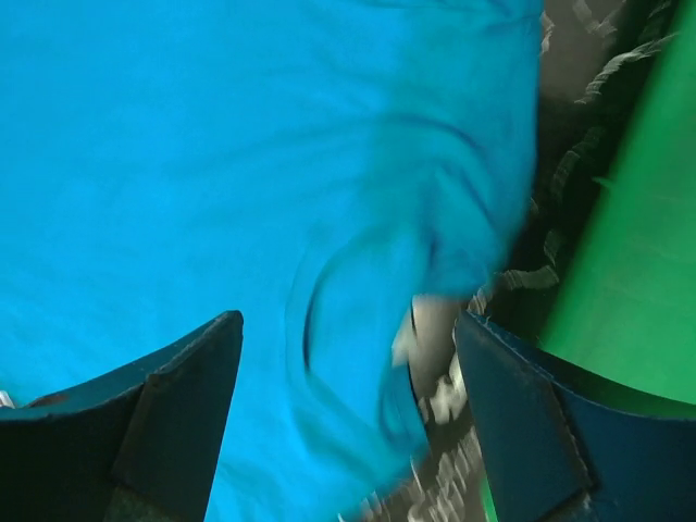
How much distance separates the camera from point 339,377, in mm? Approximately 291 mm.
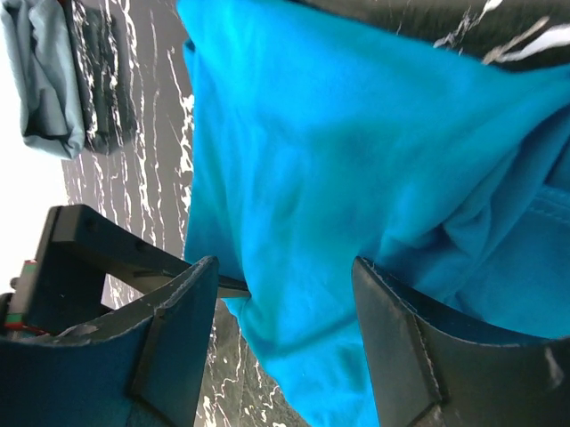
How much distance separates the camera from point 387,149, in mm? Approximately 132 mm.
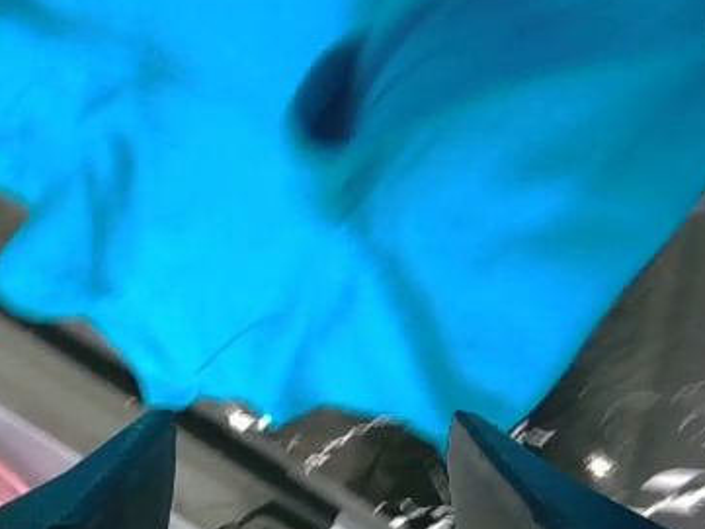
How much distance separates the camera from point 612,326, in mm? Approximately 197 mm.
